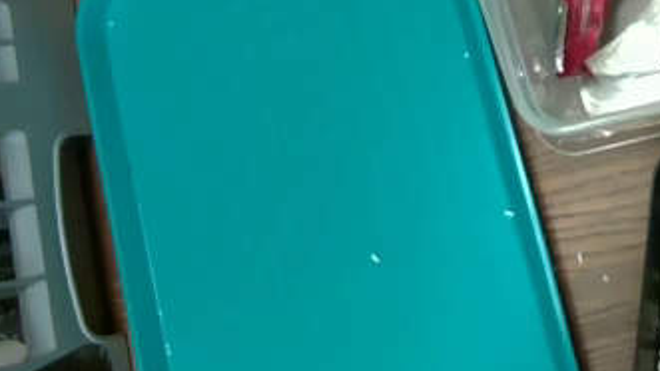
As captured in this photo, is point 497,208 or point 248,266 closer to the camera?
point 497,208

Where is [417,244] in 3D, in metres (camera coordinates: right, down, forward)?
(0.053, 0.035, 0.385)

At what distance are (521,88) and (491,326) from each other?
161 millimetres

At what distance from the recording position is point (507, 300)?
35.7 cm

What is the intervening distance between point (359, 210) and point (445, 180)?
60 mm

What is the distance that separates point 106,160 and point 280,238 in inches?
6.06

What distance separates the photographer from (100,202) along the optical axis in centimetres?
52.1

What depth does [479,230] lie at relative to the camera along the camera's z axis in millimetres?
365

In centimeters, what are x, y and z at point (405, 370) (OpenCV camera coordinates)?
(4.7, 11.0, 39.0)

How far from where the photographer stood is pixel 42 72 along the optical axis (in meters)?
0.505

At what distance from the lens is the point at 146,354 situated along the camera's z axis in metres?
0.488

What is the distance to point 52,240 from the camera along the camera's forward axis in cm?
48.5

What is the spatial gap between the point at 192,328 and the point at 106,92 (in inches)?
7.36

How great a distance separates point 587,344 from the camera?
336mm

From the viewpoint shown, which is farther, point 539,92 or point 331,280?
point 331,280

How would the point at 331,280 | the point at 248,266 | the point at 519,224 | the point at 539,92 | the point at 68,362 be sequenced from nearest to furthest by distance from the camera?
the point at 68,362, the point at 539,92, the point at 519,224, the point at 331,280, the point at 248,266

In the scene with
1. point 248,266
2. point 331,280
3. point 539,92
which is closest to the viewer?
point 539,92

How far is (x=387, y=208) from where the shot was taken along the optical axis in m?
0.395

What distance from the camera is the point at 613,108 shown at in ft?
1.038

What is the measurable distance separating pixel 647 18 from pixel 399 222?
0.180 m

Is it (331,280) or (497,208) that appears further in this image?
(331,280)

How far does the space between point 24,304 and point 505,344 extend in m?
0.320

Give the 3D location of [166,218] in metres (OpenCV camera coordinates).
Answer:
(-0.114, 0.023, 0.488)
